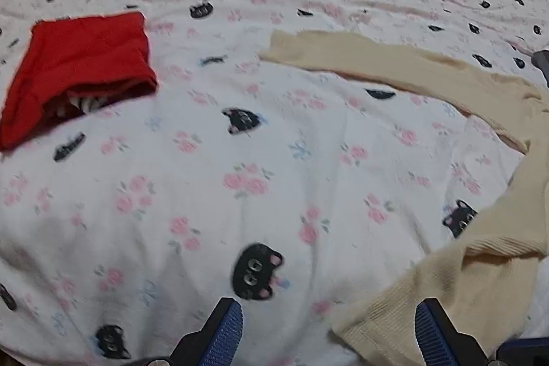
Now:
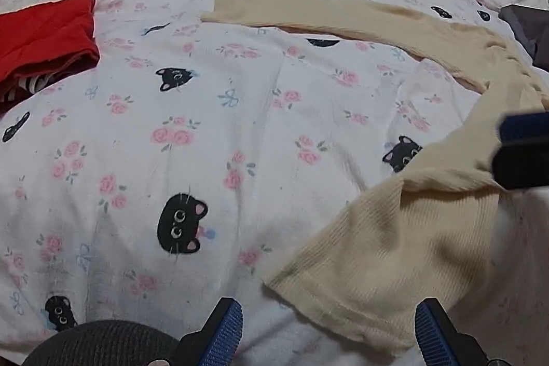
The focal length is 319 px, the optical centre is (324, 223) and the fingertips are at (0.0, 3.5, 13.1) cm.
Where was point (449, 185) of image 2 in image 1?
[500, 251]
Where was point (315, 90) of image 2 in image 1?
[379, 147]
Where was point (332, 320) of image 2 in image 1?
out of view
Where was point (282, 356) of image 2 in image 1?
out of view
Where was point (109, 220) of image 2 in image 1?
[180, 262]
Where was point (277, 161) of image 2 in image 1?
[349, 218]
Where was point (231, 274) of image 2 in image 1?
[303, 321]
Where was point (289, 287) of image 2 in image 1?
[355, 335]
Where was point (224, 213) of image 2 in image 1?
[299, 265]
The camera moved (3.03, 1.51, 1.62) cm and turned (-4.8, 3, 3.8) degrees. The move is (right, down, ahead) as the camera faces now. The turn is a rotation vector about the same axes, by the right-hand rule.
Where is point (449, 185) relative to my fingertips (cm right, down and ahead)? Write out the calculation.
Same point in image 1: (500, 251)
Lens distortion: too large to triangulate
Estimated depth ≈ 16.1 cm
Right of the camera ≈ 6.7 cm
Down from the camera ≈ -2.0 cm
Offset = (right, down, depth) - fingertips = (6.7, -2.0, 16.1) - (0.0, 3.5, 13.1) = (6.7, -5.5, 3.0) cm
Is that point where the fingertips would close? no
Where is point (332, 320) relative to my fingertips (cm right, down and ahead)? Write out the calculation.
Same point in image 1: out of view, so can't triangulate
Estimated depth ≈ 16.2 cm
Right of the camera ≈ 0.4 cm
Down from the camera ≈ 5.1 cm
Offset = (right, down, depth) - fingertips = (0.4, 5.1, 16.2) - (0.0, 3.5, 13.1) = (0.4, 1.6, 3.1) cm
Is that point where the fingertips would close? no
